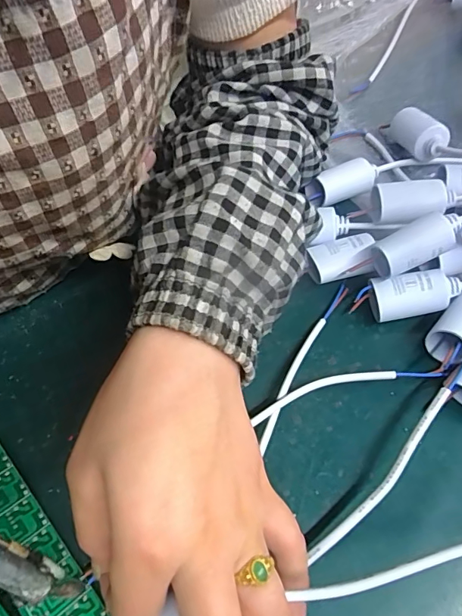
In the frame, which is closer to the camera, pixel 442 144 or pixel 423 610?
pixel 423 610

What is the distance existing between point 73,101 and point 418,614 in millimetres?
276

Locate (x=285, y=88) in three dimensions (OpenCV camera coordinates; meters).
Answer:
(0.031, -0.126, 0.269)

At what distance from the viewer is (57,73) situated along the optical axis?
0.545 ft

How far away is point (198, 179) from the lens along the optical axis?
0.721 feet

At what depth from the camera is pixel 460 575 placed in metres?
0.23

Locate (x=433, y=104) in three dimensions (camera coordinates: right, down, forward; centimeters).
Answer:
(16.9, -17.0, 39.7)

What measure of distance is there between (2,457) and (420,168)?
35.6 centimetres

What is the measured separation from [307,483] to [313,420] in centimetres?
3.6

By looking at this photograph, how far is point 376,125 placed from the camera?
1.274ft

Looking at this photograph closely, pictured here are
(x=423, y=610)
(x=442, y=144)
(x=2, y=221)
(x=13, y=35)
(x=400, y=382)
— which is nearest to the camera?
(x=13, y=35)

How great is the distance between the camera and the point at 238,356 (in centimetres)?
19.6

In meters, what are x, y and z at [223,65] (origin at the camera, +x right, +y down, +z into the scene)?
(-0.005, -0.143, 0.275)

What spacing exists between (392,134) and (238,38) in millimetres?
161

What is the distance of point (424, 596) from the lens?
220 mm

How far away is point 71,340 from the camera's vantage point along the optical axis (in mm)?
289

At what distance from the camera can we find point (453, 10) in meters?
0.44

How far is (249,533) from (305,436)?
0.09 m

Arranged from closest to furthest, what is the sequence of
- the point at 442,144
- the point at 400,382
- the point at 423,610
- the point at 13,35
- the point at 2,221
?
1. the point at 13,35
2. the point at 2,221
3. the point at 423,610
4. the point at 400,382
5. the point at 442,144

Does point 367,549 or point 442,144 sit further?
point 442,144

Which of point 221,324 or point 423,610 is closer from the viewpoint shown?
point 221,324

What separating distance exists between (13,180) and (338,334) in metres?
0.20

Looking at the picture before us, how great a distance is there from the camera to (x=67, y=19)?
157mm
